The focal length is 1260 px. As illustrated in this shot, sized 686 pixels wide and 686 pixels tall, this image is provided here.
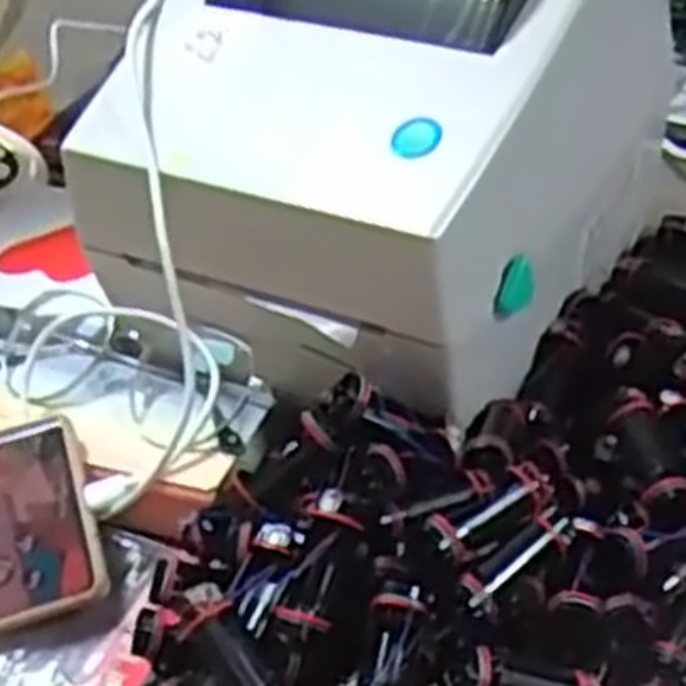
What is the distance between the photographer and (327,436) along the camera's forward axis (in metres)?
0.434

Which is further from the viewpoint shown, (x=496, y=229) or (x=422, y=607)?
(x=496, y=229)

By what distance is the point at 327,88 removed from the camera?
47.2 cm

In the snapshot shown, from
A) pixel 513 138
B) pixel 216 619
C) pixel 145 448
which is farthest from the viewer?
pixel 145 448

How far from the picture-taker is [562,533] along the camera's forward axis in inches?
16.04

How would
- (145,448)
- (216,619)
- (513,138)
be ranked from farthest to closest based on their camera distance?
1. (145,448)
2. (513,138)
3. (216,619)

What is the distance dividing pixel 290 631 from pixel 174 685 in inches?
1.62

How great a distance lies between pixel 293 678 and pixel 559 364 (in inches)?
6.74

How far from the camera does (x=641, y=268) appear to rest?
1.656 feet

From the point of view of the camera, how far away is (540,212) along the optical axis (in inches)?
18.38

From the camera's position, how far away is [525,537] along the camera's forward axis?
1.316 ft

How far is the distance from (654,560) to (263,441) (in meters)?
0.157

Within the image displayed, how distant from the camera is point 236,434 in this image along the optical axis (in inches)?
19.03

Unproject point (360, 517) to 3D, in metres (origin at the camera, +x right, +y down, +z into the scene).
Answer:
(0.006, 0.056, 0.401)

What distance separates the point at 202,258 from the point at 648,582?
194mm

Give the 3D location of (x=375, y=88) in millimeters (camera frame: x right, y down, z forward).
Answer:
(12, -92, 466)

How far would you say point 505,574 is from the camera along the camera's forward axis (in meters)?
0.394

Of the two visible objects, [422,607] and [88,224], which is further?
[88,224]

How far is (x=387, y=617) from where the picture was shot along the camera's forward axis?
0.392 metres

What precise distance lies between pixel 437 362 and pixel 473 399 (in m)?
0.036

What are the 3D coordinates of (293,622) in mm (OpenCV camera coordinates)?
(-16, 89, 398)

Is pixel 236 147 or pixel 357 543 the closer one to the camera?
pixel 357 543

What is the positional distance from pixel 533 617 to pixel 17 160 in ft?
1.291
